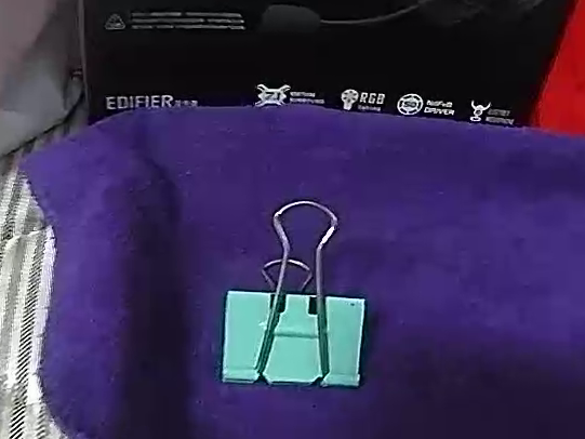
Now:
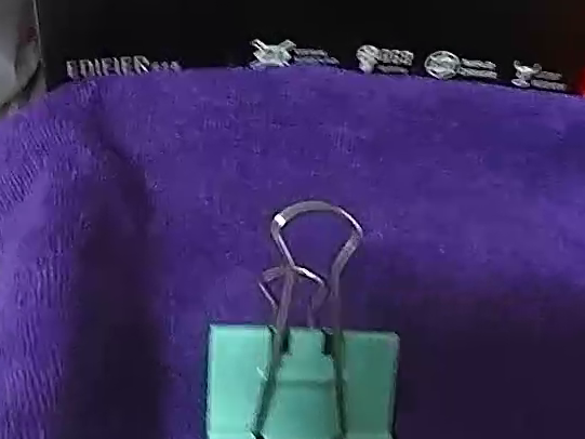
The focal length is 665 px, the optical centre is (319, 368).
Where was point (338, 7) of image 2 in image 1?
[325, 57]
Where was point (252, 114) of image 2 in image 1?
[258, 141]
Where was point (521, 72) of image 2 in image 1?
[476, 110]
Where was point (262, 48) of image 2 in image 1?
[264, 90]
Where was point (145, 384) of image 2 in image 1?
[177, 337]
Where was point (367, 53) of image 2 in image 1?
[348, 95]
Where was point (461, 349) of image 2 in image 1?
[418, 320]
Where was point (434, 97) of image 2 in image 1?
[403, 131]
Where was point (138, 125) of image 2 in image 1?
[171, 147]
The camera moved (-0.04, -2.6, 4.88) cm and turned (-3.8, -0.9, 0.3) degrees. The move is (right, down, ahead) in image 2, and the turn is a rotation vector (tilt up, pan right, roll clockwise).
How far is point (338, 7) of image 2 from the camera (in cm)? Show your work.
Match in image 1: (325, 57)
Lens distortion: too large to triangulate
Depth ≈ 19.8 cm
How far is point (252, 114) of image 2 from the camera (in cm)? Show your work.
Match in image 1: (258, 141)
Lens distortion: too large to triangulate
Depth ≈ 17.2 cm
